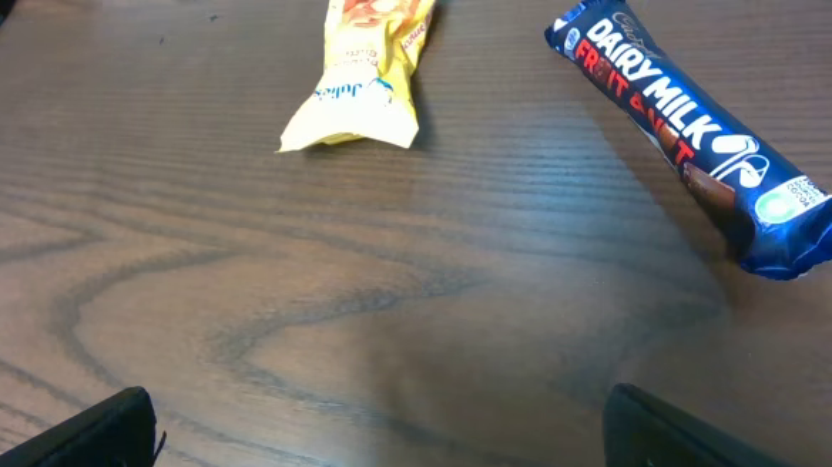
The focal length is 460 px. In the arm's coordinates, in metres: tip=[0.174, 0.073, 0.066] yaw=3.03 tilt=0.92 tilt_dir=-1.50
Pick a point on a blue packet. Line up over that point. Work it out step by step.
Blue packet: pixel (767, 205)
Spot straight below the gripper: (423, 450)
Offset right in the image ≈ 0.117 m
Offset up in the image ≈ 0.068 m
Image right, in the arm's axes = (cos(yaw), sin(yaw)) = (cos(3.03), sin(3.03)) = (-0.994, 0.111)
Image up, in the arm's axes = (-sin(yaw), cos(yaw)) = (-0.111, -0.994)
Move = offset right × image right + offset up × image up = 0.117 × (-0.994, 0.111) + 0.068 × (-0.111, -0.994) = (-0.124, -0.055) m
Goal = tip + move = (0.174, 0.073) + (-0.124, -0.055) = (0.050, 0.018) m
Length of the move = √((-0.124)² + (-0.055)²) = 0.136 m
Lined up before moving (within 0.02 m)? 0.136 ≥ 0.02, so no
